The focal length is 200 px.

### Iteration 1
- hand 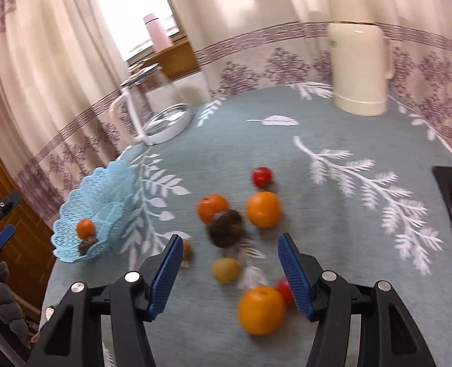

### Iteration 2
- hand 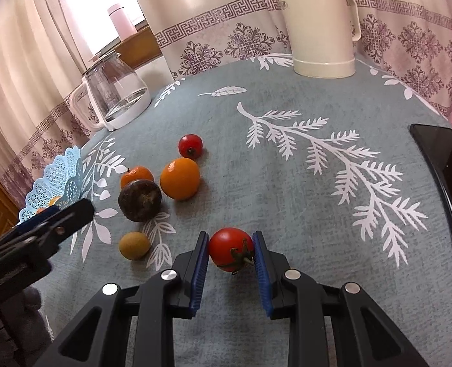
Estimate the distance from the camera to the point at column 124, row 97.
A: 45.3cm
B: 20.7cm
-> A
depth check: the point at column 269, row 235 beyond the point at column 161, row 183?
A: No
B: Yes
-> A
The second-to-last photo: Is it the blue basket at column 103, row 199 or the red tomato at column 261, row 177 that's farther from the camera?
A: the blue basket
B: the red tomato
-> A
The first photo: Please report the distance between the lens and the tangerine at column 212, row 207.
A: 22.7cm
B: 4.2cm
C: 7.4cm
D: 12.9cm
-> A
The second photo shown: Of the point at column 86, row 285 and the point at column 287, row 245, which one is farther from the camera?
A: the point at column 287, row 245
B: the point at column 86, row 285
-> B
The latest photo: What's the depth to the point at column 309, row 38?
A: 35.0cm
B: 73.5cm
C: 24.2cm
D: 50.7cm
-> C
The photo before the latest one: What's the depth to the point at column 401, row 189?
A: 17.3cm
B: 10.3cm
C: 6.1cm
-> A
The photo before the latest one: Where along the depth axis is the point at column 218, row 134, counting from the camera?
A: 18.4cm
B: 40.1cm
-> B
